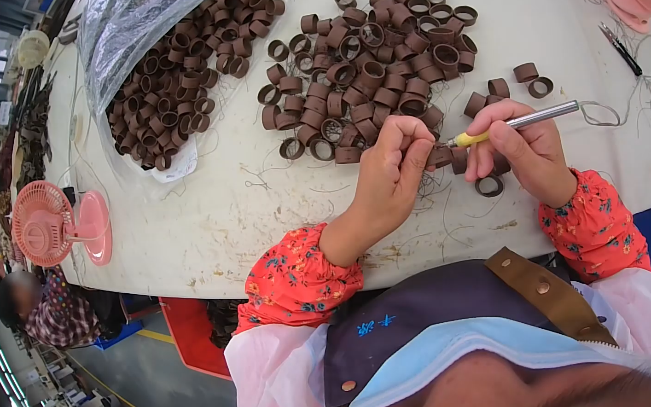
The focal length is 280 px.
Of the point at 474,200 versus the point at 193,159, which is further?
the point at 193,159

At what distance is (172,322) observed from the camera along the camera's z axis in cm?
98.8

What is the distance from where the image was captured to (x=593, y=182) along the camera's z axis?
0.20 m

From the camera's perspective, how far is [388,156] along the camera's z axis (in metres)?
0.23

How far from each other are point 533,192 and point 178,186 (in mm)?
499

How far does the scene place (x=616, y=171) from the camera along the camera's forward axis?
0.23 metres

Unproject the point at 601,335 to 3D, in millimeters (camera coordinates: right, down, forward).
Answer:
(206, 110, 119)

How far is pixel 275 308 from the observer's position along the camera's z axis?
306 millimetres

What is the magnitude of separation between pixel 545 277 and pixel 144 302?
1.90 m

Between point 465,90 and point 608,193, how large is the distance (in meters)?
0.21

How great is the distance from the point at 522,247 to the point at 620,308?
0.17 metres

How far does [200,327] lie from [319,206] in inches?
42.03

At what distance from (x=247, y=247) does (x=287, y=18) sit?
13.70 inches

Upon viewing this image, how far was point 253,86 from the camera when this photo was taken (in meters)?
0.39

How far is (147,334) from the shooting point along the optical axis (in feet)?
4.78

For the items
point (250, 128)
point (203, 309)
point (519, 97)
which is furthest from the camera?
point (203, 309)

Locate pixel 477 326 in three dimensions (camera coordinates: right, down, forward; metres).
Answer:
(0.055, 0.047, 0.087)

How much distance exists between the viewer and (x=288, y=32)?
1.161ft

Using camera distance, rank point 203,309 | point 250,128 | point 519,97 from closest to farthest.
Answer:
point 519,97, point 250,128, point 203,309

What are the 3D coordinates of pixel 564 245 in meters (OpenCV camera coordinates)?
(0.263, 0.052, 0.229)

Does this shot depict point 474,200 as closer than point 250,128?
Yes

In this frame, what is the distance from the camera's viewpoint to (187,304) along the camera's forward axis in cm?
107.2
